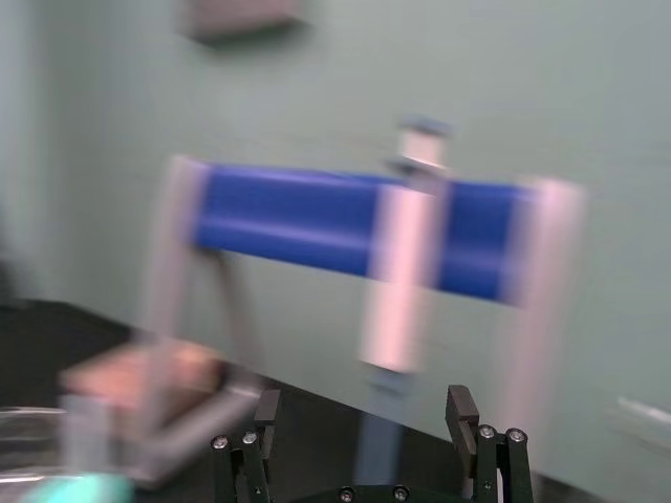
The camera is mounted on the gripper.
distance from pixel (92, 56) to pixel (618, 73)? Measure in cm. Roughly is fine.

105 cm.

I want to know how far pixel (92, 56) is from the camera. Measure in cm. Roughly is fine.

96 cm.

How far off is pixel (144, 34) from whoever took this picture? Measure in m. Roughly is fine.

0.86 m.

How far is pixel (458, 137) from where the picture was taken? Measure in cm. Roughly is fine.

60 cm.

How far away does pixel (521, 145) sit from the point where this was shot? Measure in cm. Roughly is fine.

55 cm.

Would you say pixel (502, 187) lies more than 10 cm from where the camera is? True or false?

True.

